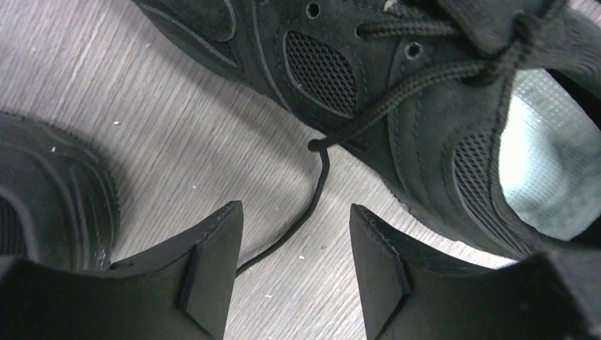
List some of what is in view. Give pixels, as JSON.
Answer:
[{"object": "loose lace", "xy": [322, 170]}]

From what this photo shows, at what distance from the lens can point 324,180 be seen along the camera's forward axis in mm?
180

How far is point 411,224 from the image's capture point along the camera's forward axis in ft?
0.637

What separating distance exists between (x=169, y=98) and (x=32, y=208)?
0.077m

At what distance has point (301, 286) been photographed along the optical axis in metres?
0.199

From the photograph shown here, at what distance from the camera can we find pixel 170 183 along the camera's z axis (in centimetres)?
17.4

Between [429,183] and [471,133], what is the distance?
0.020 m

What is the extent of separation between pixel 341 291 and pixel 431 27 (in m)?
0.173

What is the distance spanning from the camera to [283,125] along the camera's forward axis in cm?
17.2

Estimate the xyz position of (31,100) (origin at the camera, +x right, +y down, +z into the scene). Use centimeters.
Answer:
(-13.9, -3.6, 15.6)

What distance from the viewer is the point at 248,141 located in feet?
0.564

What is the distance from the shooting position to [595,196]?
0.135 meters

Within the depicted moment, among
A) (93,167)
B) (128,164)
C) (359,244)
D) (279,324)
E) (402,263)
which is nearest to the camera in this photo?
(402,263)

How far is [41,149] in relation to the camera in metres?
0.137

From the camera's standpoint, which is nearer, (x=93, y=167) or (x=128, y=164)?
(x=93, y=167)

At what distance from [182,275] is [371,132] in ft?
0.218

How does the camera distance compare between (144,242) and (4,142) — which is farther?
(144,242)

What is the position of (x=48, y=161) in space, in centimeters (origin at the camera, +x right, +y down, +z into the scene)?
(-11.2, -0.4, 13.4)
